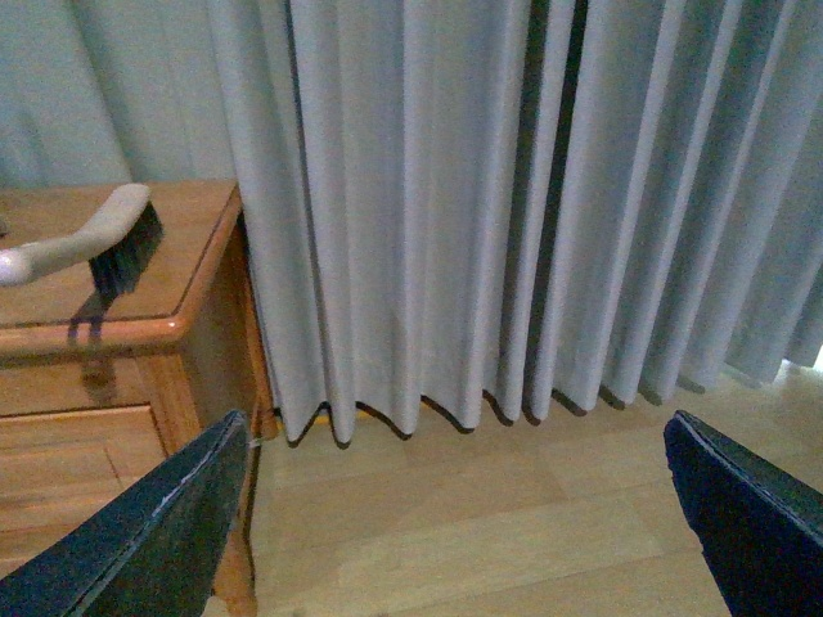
Give the straight-line distance between the pale brush handle located at [27, 262] and the tool tip. Tell me briefly.
Answer: Approximately 33.0 centimeters.
